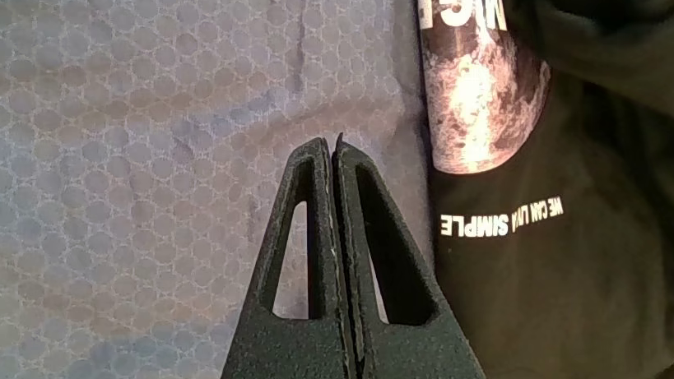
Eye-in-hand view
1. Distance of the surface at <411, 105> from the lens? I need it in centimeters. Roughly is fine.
About 22 cm from the camera.
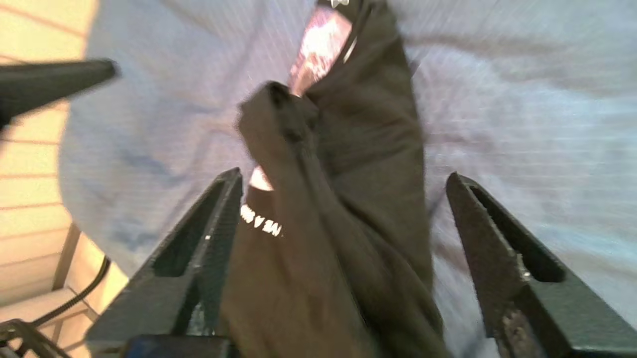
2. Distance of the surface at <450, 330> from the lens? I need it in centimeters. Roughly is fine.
About 20 cm from the camera.
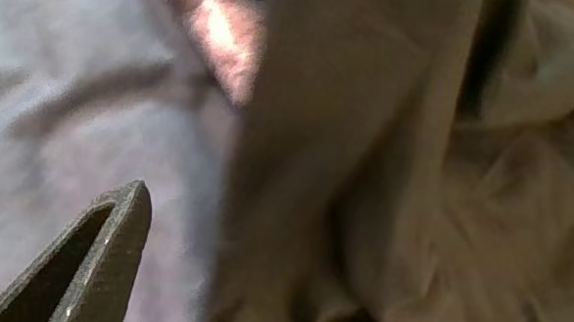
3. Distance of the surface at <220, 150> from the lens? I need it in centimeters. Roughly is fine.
About 27 cm from the camera.
